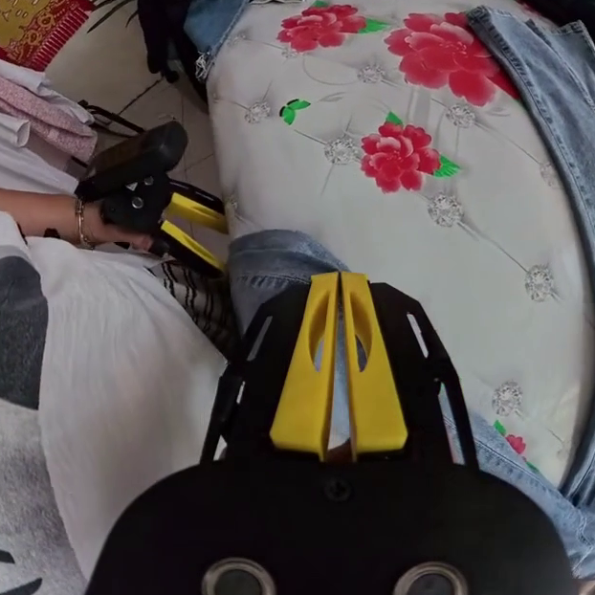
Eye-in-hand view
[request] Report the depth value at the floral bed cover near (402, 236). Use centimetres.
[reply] Approx. 24.8 centimetres
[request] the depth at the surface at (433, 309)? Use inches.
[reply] Approx. 9.3 inches
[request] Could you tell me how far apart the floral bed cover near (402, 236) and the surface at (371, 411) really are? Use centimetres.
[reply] Approx. 22.1 centimetres
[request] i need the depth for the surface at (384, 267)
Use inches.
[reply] Approx. 9.9 inches
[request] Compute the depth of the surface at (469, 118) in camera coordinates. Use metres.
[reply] Approx. 0.227 metres
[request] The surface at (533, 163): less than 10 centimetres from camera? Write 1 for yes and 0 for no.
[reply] 0
